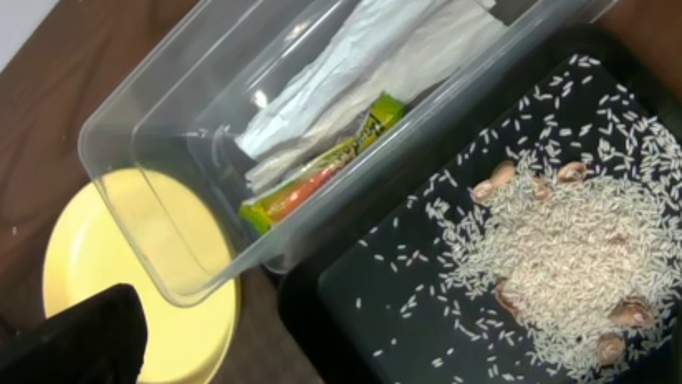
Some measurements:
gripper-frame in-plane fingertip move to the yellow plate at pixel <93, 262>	Left 26.0 centimetres and down 20.8 centimetres.
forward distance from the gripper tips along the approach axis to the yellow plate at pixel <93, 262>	28.9 centimetres.
